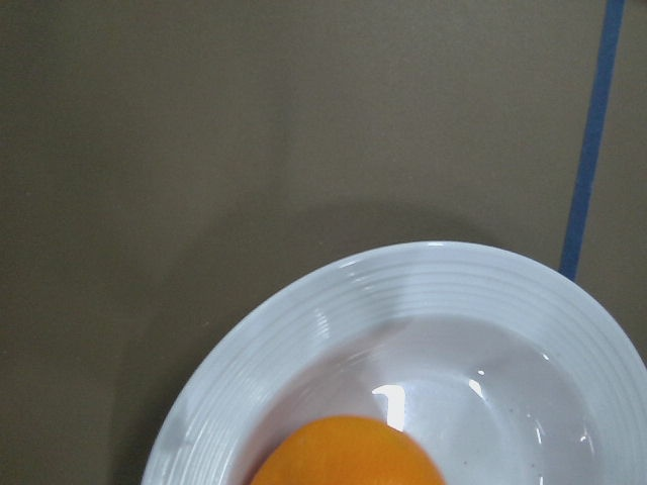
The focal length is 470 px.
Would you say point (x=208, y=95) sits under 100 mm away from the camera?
no
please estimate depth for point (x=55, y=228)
It's 184 mm away.
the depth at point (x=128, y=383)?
Depth: 191 mm.
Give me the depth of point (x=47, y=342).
Roughly 185 mm from the viewpoint.
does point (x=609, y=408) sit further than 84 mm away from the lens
yes
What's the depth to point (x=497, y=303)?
Somewhere near 190 mm.
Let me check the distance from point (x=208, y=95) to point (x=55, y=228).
It comes to 81 mm.
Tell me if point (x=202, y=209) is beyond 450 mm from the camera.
no
